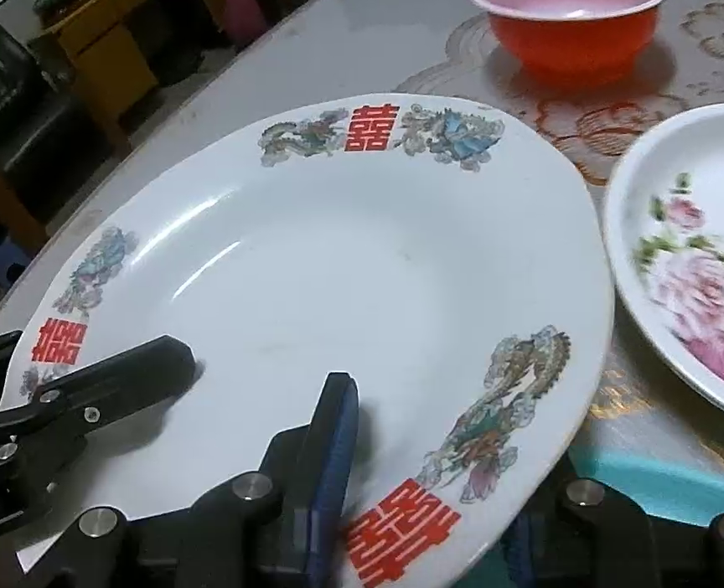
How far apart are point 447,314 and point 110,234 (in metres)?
0.143

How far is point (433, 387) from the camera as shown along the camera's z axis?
0.132 meters

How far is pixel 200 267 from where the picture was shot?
0.200 metres

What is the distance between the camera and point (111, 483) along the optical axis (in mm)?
146

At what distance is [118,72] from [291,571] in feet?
8.862

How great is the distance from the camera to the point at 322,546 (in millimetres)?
78

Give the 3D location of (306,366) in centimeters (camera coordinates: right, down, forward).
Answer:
(-1.7, 2.2, 15.8)

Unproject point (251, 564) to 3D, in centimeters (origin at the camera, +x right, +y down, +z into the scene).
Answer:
(-1.8, 4.1, 7.0)

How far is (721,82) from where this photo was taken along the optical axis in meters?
0.219

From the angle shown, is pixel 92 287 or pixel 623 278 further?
pixel 92 287

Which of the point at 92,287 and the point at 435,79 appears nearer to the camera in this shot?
the point at 92,287

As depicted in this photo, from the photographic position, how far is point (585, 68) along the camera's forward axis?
0.794 feet

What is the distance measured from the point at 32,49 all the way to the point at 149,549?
117.08 inches

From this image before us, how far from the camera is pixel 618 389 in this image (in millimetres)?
154

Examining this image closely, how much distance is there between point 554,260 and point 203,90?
1.266 ft

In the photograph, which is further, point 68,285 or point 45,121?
point 45,121

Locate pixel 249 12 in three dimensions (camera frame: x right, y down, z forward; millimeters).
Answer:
(-619, -1437, 2343)

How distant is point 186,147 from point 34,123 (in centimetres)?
231.4

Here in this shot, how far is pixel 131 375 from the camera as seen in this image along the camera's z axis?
0.145 metres

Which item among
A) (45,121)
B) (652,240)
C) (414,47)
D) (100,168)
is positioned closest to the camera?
(652,240)

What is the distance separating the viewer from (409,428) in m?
0.127

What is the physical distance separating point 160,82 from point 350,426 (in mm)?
2930

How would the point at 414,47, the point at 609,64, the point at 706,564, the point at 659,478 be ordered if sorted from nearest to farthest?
the point at 706,564
the point at 659,478
the point at 609,64
the point at 414,47
